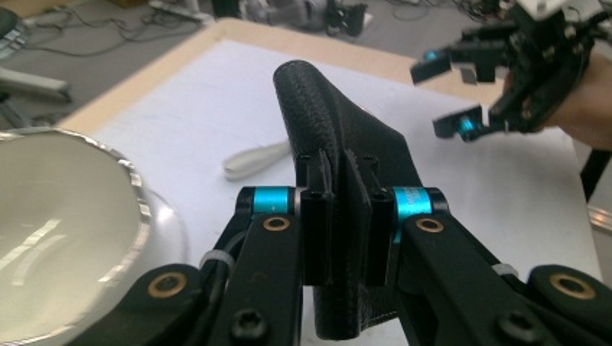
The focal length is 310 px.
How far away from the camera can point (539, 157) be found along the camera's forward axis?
34.9 centimetres

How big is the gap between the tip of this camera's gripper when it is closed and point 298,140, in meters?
0.023

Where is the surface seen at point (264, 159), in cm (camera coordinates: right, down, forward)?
(-4.1, -1.4, 31.0)

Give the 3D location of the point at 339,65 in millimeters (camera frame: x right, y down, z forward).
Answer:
(52, -166, 483)

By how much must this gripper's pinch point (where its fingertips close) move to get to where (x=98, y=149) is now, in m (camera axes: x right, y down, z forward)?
(-0.146, -0.023, 0.091)

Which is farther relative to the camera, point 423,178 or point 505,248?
point 423,178

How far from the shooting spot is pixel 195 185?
304 mm

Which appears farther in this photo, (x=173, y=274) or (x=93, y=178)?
(x=93, y=178)

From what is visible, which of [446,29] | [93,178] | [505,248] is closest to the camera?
[93,178]

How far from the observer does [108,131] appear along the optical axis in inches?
13.87

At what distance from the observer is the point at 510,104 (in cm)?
25.1

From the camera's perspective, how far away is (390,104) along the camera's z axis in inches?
15.96

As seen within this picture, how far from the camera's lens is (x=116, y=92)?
17.13 inches

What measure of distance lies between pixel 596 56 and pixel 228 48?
44.2 centimetres

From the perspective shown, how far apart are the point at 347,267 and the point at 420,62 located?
11.48 inches

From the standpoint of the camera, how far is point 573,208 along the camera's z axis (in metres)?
0.302

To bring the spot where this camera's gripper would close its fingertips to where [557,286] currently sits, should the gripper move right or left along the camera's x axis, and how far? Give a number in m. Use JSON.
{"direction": "right", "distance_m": 0.036}

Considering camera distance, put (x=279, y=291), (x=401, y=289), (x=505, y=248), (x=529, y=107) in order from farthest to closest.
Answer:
1. (x=505, y=248)
2. (x=529, y=107)
3. (x=401, y=289)
4. (x=279, y=291)

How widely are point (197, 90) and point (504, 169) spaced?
1.248ft

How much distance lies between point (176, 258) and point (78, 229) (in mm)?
76

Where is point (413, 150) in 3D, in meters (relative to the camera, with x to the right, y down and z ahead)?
(0.119, -0.025, 0.349)

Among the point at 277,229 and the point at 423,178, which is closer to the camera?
the point at 277,229

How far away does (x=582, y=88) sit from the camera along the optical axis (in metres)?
0.247

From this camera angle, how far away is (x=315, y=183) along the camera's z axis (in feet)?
0.302

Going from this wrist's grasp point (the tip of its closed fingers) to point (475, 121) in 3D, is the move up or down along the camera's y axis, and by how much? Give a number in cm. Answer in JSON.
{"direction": "up", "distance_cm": 5.1}

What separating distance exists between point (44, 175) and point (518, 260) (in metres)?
0.370

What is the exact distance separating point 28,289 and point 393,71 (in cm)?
47.9
